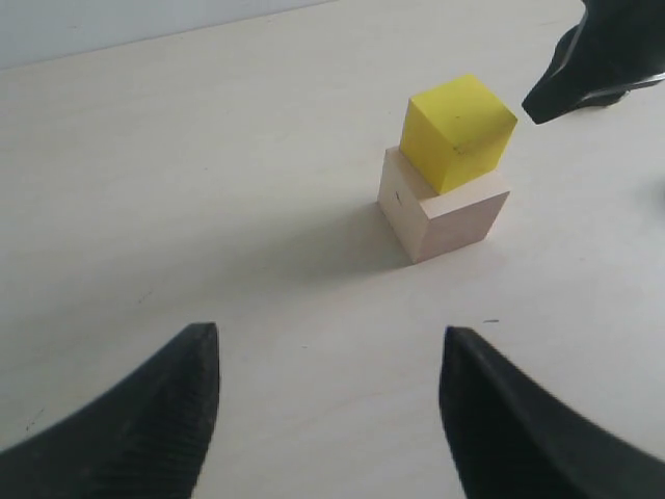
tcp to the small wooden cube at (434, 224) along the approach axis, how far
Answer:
29 centimetres.
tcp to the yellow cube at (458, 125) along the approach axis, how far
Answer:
28 centimetres.
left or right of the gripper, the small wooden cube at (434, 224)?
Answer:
I'm going with right.
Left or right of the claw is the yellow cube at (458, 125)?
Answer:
I'd say right.
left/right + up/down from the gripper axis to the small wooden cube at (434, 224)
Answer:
You'd move 8 centimetres to the right and 7 centimetres down.
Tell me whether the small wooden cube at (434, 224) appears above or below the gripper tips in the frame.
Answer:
The small wooden cube at (434, 224) appears above the gripper tips in the frame.
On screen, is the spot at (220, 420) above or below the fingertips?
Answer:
The spot at (220, 420) appears below the fingertips in the 2D image.
